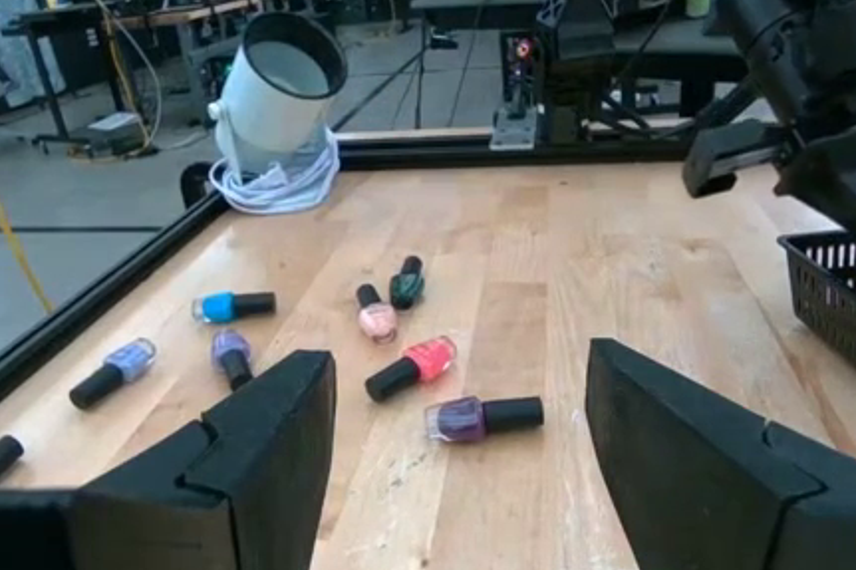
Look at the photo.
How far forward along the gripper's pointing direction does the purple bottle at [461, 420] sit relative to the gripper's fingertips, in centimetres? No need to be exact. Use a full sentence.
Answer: Along the tool axis, the purple bottle at [461, 420] sits beyond the tool tip by 19 cm.
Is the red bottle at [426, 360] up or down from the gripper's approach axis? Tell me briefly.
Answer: Move the gripper down.
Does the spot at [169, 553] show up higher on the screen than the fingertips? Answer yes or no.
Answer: No.
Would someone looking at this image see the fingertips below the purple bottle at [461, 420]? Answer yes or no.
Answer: No.
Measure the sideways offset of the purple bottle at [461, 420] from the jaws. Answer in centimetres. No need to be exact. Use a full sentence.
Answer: The side offset from the fingertips to the purple bottle at [461, 420] works out to 2 cm right.
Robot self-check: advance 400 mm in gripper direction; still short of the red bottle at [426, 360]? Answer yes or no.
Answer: no
